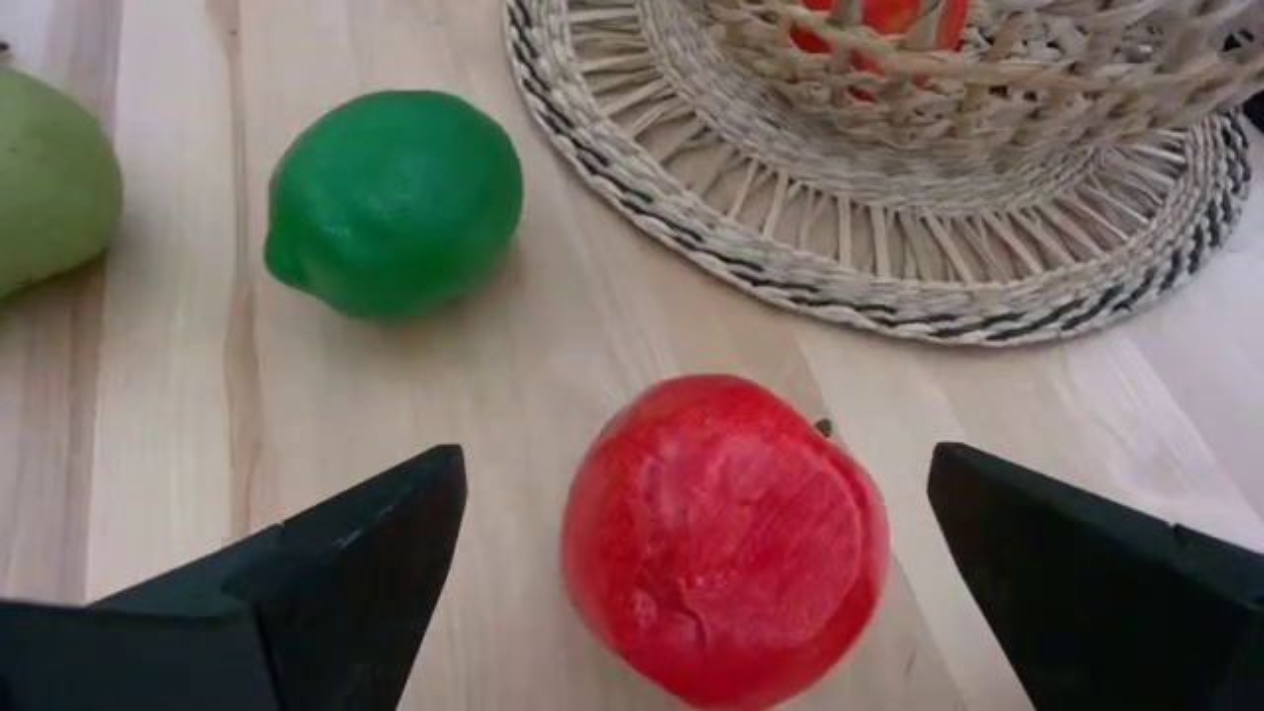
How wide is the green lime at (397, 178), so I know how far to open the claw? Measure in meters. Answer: 0.07 m.
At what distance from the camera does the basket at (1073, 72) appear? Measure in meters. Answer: 0.19 m.
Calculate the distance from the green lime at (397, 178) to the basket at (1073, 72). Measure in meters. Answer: 0.20 m.
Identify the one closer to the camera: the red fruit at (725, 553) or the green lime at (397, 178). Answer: The red fruit.
